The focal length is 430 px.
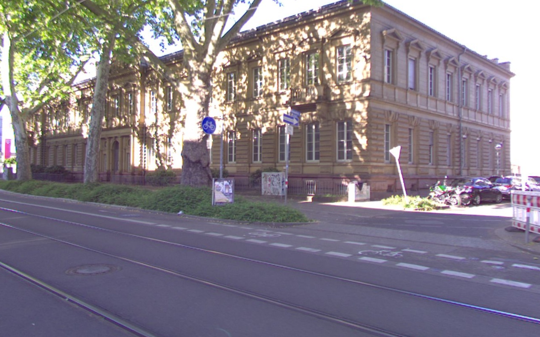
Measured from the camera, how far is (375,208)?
1901 centimetres

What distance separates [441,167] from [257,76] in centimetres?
1368

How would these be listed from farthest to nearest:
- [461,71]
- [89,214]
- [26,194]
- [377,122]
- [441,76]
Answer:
[461,71] → [441,76] → [26,194] → [377,122] → [89,214]

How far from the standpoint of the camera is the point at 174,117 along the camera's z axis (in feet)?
114

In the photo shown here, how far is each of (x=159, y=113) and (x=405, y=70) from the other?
2074cm

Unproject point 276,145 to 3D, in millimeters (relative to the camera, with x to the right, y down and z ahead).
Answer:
(419, -1438, 27047)

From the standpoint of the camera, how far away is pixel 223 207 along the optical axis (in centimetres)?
1397

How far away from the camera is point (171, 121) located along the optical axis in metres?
34.9

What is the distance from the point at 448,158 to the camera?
29849 millimetres

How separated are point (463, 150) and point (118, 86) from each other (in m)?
30.2

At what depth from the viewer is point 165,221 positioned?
42.6ft

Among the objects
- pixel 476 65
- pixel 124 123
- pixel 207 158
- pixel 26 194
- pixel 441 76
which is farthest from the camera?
pixel 124 123

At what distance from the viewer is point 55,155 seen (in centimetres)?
5070

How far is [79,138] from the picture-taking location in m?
46.2

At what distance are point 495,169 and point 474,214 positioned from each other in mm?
20785

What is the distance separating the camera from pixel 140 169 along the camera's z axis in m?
37.2

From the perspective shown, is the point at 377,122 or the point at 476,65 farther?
the point at 476,65

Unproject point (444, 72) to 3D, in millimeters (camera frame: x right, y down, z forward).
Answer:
(11920, -6399, 29227)

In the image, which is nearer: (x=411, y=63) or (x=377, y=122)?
(x=377, y=122)

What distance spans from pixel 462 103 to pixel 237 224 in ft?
80.3

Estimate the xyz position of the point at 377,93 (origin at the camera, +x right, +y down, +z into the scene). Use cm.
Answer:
(582, -396, 2317)

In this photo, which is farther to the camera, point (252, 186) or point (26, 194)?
point (252, 186)

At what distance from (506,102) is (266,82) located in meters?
24.0
